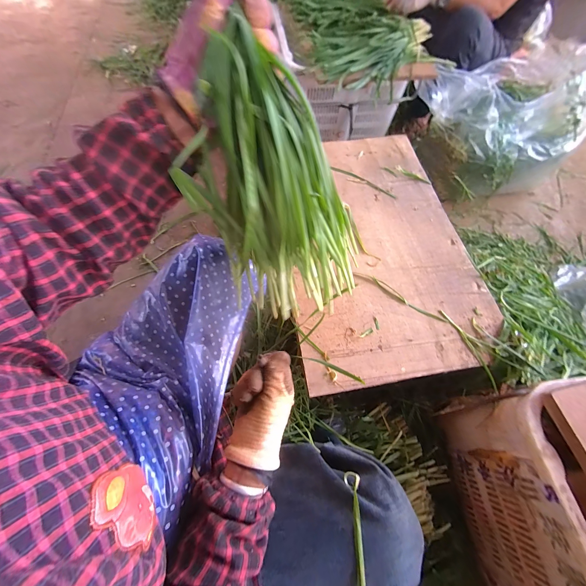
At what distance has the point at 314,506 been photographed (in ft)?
0.96

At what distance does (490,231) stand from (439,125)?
0.46 meters

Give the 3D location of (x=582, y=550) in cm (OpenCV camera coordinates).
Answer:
(37.5, 33.3, 32.2)

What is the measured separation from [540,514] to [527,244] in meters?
0.94

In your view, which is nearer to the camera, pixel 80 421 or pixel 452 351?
pixel 80 421

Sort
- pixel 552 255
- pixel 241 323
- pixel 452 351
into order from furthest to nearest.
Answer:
1. pixel 552 255
2. pixel 452 351
3. pixel 241 323

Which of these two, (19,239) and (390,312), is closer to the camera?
(19,239)

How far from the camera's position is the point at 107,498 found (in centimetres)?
19.7

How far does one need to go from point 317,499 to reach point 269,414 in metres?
0.12

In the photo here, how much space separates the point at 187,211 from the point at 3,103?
1.21m

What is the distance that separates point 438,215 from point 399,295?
0.930ft

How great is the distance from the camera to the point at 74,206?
0.765 ft

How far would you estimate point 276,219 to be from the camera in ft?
0.84

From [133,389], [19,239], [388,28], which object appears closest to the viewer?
[19,239]

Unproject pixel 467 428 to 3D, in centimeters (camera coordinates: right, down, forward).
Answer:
(38.4, 29.9, 54.9)

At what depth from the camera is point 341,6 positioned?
2.876ft

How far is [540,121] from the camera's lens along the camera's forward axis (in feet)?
2.79

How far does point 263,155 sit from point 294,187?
1.54 inches

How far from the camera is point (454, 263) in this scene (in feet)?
2.00

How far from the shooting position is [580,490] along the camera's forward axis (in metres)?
0.48

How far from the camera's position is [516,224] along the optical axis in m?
1.02

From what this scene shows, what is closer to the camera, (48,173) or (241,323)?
(48,173)

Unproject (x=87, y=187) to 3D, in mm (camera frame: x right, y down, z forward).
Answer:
(-189, -97, 229)
